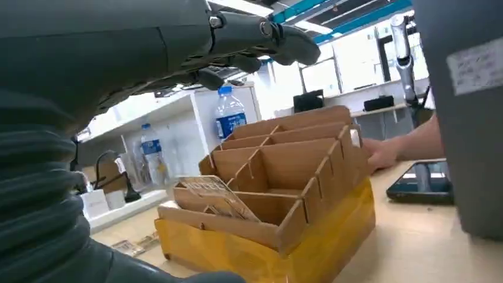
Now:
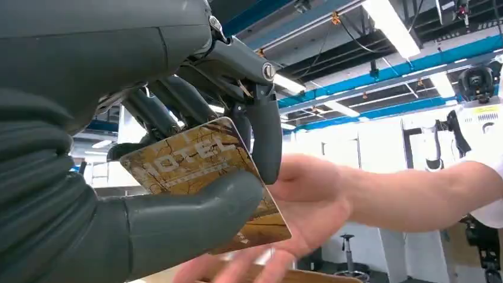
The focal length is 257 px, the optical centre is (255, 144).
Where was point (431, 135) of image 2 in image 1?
[400, 32]
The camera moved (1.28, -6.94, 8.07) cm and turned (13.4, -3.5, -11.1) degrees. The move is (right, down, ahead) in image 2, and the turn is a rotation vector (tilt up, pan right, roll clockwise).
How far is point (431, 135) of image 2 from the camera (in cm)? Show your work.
In image 1: (400, 32)
Lens distortion: small
Without the rotation = (400, 32) rotated by (-13.4, 3.5, 11.1) degrees = (425, 125)
Shift in y = 125 − 135 = -10 px
Pixels from centre = 125 − 144 = -19 px
Depth = (focal length × move down − pixels from centre × move ahead) / shift = (257 × (-6.94) − (-19) × 8.07) / (-10) = (-1783.58 − (-153.33)) / (-10) = -1630.25 / (-10) = 163.0 cm
